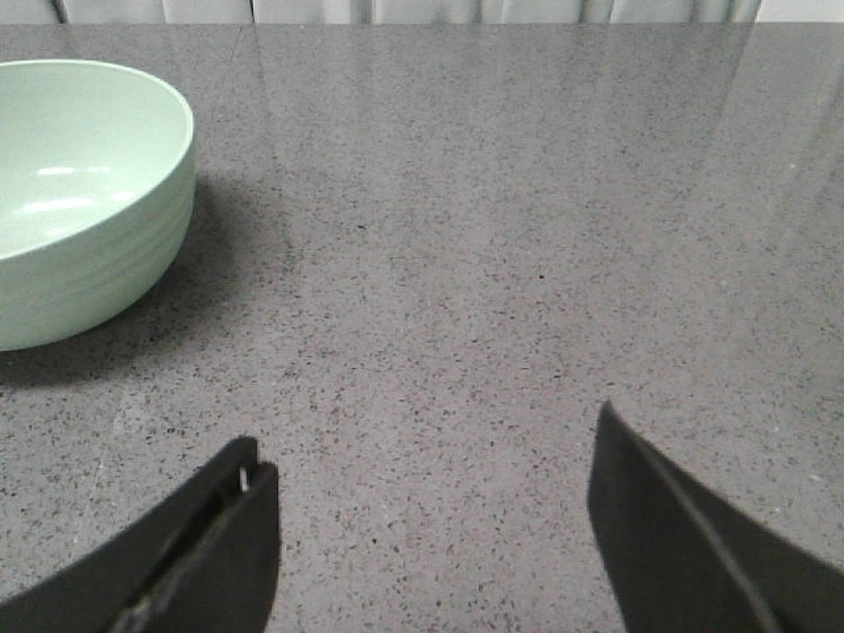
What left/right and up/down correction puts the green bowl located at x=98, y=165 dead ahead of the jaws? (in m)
0.210 metres left and 0.005 metres up, roughly.

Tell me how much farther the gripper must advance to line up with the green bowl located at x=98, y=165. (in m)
Still 0.324 metres.

